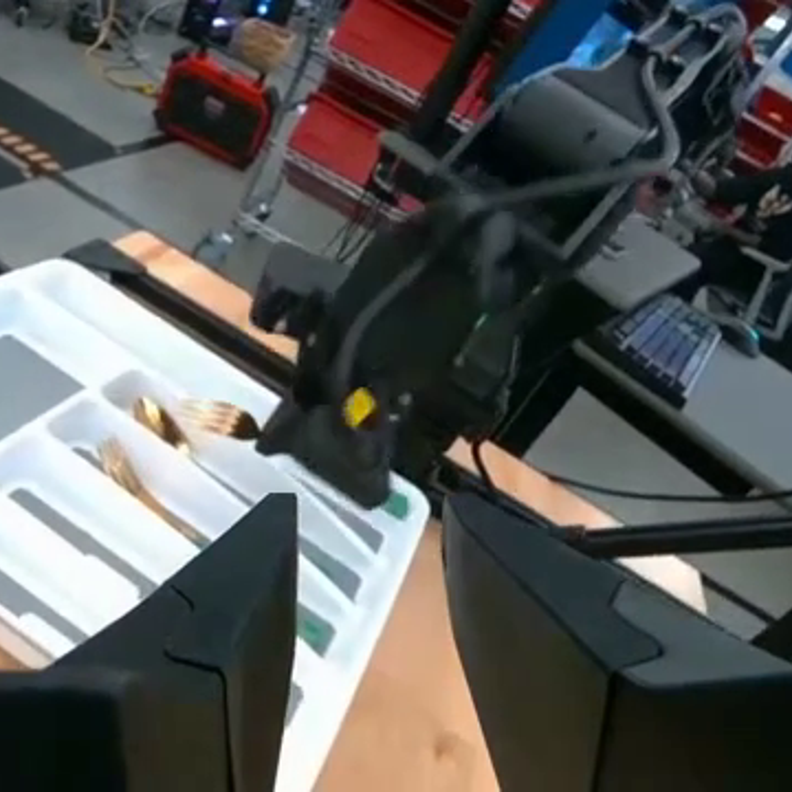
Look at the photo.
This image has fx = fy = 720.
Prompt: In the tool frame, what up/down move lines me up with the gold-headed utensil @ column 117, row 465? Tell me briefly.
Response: Shift 15.8 centimetres down.

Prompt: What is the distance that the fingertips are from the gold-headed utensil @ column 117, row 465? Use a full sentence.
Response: Distance from the claw tips to the gold-headed utensil @ column 117, row 465 is estimated at 42.2 centimetres.

